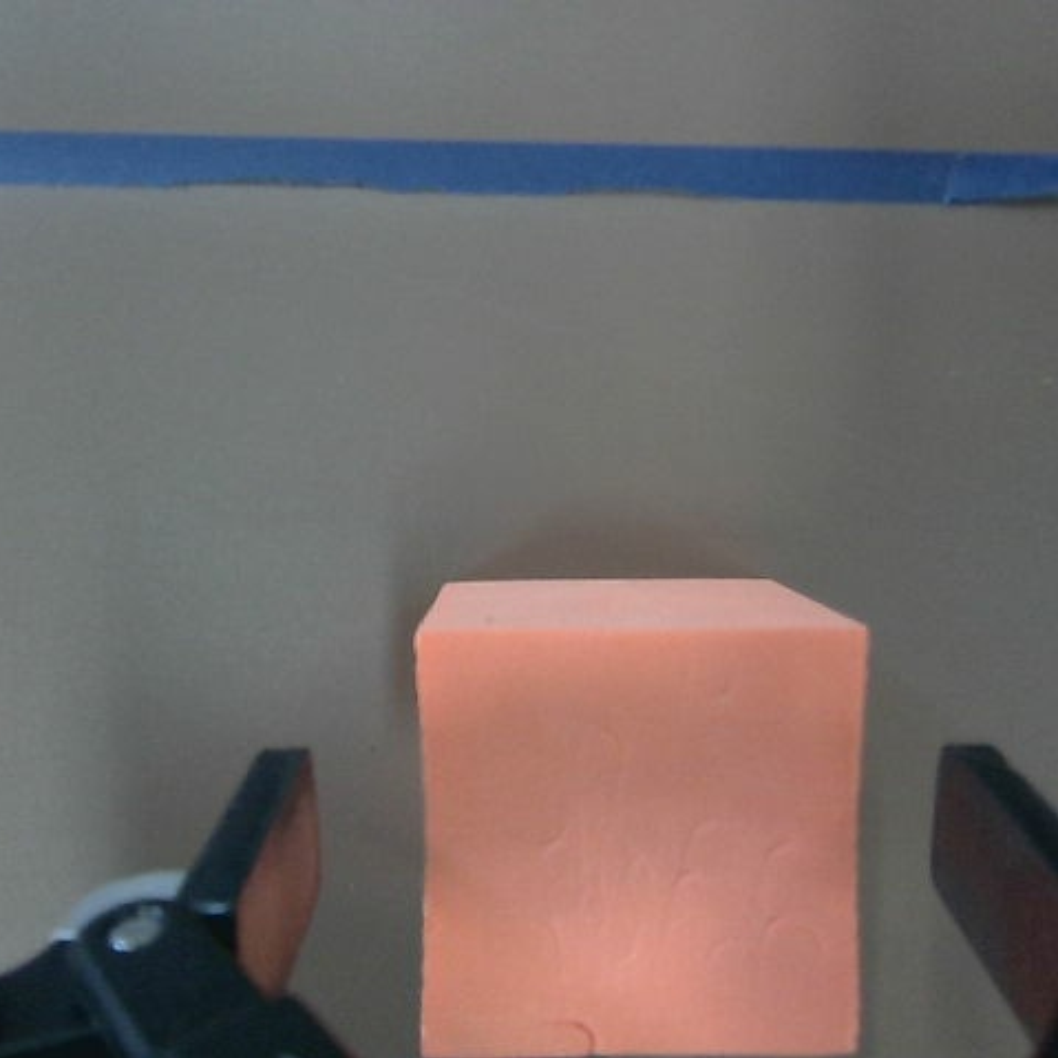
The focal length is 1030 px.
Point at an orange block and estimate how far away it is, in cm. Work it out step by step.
Location: (641, 745)
Edges: (427, 819), (855, 819)
Size in the image = 855 − 427 = 428 px
Actual size ≈ 5.8 cm
Distance from the camera = focal length × actual size ÷ size in the image = 1030 × 5.8 ÷ 428 = 14.0 cm
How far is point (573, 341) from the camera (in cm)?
19.4
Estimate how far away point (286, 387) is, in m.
0.194
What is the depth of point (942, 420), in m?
0.195
